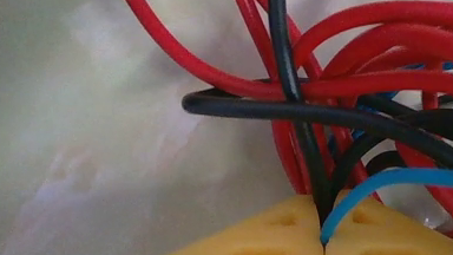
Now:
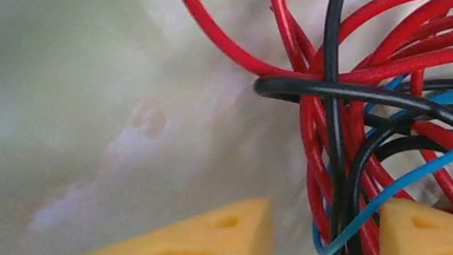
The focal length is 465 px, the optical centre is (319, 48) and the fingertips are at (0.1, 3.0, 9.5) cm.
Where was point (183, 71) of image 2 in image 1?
[118, 106]
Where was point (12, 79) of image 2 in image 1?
out of view
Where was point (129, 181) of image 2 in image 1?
[50, 248]
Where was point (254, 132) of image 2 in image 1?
[212, 179]
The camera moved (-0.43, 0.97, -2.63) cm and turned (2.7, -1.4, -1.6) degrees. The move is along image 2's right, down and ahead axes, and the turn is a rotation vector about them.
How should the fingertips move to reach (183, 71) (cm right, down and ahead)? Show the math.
Match in image 1: (118, 106)
Lens distortion: small
Corrected for the turn = (118, 106) rotated by (-2.7, 1.4, 1.6) degrees = (128, 122)
Parallax in x = 128 - 183 = -55 px
Pixels from centre = 128 - 319 = -191 px
Depth = (focal length · move right - pixels from centre · move ahead) / parallax = (465 · (-0.43) - (-191) · (-2.63)) / (-55) = (-199.95 - 502.33) / (-55) = -702.28 / (-55) = 12.8 cm
Right of the camera = (x - centre x) · depth / focal length = (183 - 319) · 12.8 / 465 = -3.7 cm
Down from the camera = (y - centre y) · depth / focal length = (71 - 48) · 12.8 / 465 = 0.6 cm
Offset = (right, down, depth) - fingertips = (-3.7, 0.6, 12.8) - (0.1, 3.0, 9.5) = (-3.8, -2.4, 3.3) cm
If I closed now, would that point be between the fingertips? no
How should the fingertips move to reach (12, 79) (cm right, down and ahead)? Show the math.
Match in image 1: out of view, so can't triangulate
Depth by eye ≈ 12.0 cm
Right of the camera = (x - centre x) · depth / focal length = (12 - 319) · 12.0 / 465 = -7.9 cm
Down from the camera = (y - centre y) · depth / focal length = (79 - 48) · 12.0 / 465 = 0.8 cm
Offset = (right, down, depth) - fingertips = (-7.9, 0.8, 12.0) - (0.1, 3.0, 9.5) = (-8.0, -2.2, 2.5) cm
If I closed now, would that point be between the fingertips? no
